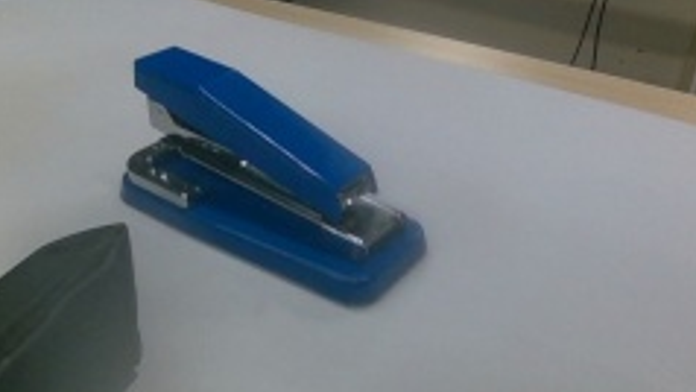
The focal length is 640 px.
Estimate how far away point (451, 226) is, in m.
0.266
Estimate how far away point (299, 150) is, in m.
0.234
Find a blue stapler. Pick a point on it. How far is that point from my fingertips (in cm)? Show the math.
Where the fingertips would meet: at (417, 243), depth ≈ 11.2 cm
Blue stapler: at (247, 176), depth ≈ 25.3 cm
Ahead = object depth - fingertip depth = 25.3 - 11.2 = 14.1 cm
Right of the fingertips ≈ -5.7 cm
Down from the fingertips ≈ -1.8 cm
Total distance = √(ahead² + right² + down²) = √(14.1² + (-5.7)² + (-1.8)²) = 15.3 cm
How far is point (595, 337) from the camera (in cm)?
21.4
